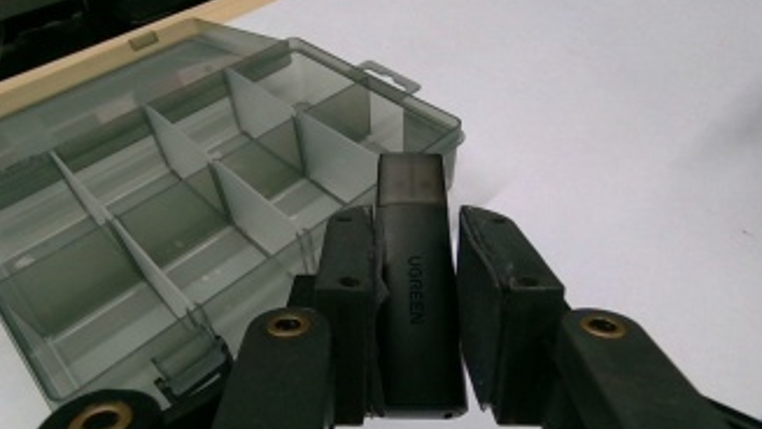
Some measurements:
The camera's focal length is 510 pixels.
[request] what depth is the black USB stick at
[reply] about 8.6 centimeters
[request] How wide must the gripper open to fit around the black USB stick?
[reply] about 1.2 centimeters
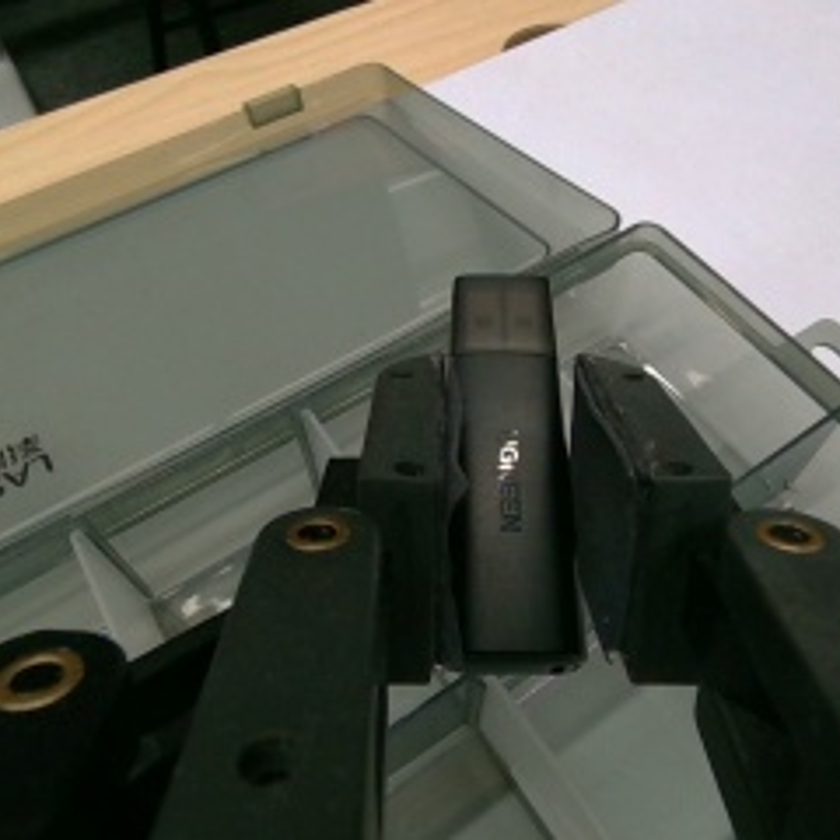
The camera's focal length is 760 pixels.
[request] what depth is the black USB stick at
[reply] about 9.0 centimeters
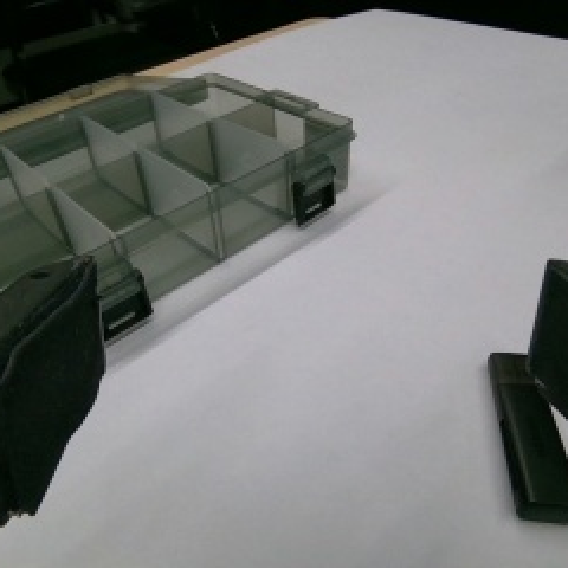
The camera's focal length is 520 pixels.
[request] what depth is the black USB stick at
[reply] about 15.0 centimeters
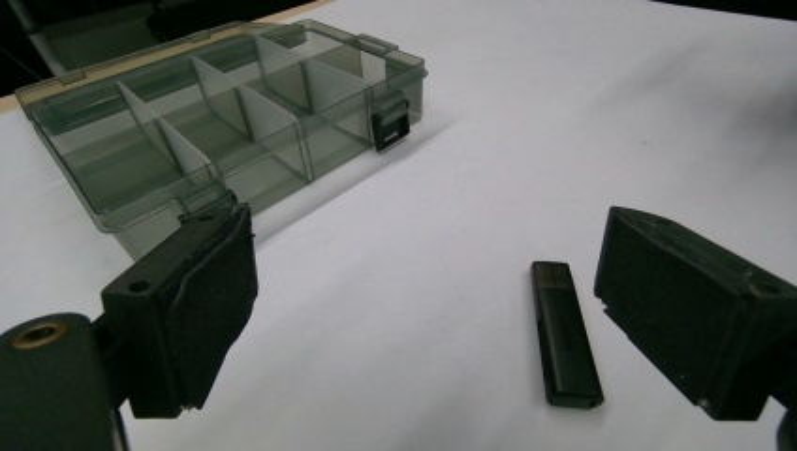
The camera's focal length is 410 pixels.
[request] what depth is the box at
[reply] about 28.6 centimeters
